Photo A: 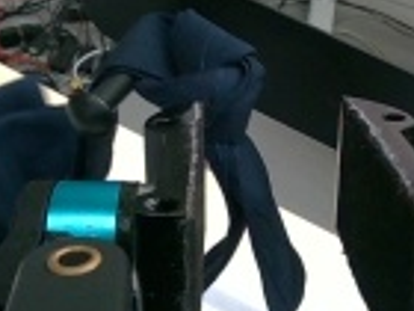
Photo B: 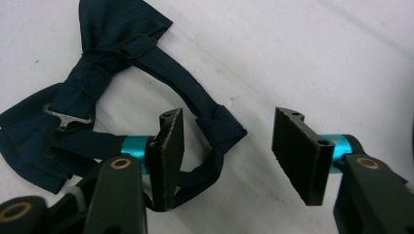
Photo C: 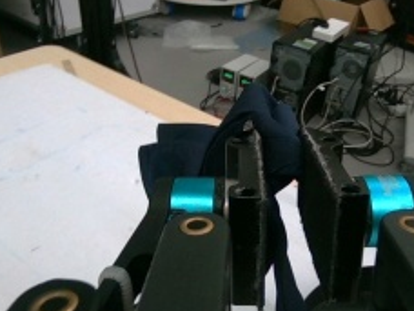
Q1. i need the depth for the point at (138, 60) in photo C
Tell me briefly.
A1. 212.3 centimeters or so.

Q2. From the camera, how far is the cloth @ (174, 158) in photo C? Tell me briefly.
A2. 15.3 centimeters from the camera.

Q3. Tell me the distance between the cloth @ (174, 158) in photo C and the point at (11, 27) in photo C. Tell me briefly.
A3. Looks like 239.7 centimeters.

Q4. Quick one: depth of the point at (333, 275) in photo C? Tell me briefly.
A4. Somewhere near 8.2 centimeters.

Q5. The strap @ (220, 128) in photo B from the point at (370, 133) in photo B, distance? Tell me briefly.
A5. About 8.3 centimeters, straight-line.

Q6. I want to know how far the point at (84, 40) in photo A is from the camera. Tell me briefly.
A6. Looks like 146.1 centimeters.

